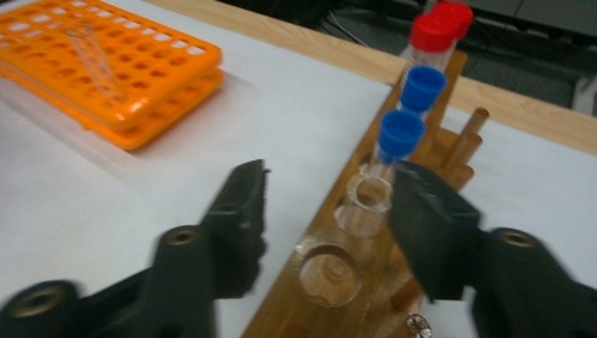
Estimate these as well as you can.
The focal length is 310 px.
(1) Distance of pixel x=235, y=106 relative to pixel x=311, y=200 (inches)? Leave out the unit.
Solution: 5.3
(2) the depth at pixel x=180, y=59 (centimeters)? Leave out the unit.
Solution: 27.9
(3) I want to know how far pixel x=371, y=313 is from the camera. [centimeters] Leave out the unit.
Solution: 17.3
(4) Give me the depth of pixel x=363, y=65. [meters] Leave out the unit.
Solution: 0.396
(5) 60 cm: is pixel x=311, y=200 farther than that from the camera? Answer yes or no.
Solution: no
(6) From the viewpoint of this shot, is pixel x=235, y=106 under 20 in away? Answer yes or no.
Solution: yes
